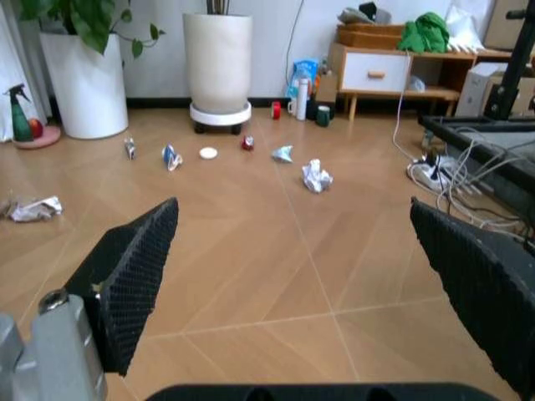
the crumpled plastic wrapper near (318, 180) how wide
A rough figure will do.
Something like 105 mm.
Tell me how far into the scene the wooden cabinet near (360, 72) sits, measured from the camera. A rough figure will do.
It's roughly 1780 mm from the lens.
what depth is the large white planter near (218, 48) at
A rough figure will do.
Roughly 1412 mm from the viewpoint.
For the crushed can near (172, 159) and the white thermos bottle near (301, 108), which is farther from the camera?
My answer is the white thermos bottle.
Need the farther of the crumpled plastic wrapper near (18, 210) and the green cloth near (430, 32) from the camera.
The green cloth is the more distant one.
